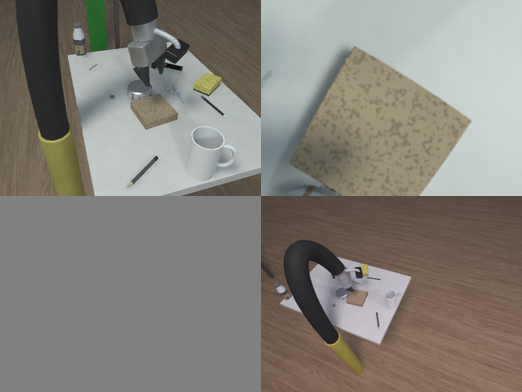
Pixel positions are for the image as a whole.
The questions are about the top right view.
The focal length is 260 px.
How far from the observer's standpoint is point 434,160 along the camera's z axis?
196 mm

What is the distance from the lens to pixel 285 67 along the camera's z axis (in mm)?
213

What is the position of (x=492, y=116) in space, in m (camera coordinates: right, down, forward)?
(0.093, 0.014, 0.223)

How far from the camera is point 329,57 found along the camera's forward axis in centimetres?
21.4

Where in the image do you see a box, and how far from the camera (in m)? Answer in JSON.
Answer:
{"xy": [378, 136], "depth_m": 0.193}

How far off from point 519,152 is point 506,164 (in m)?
0.018

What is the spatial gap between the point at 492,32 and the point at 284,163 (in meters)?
0.226

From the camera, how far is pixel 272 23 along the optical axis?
0.686 ft

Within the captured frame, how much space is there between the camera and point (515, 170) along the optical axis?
228 mm

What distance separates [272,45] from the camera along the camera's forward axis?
0.692 ft

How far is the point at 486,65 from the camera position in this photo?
0.717 feet

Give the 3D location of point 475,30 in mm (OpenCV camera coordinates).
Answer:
(74, -61, 216)

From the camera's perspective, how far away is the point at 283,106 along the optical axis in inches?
8.50
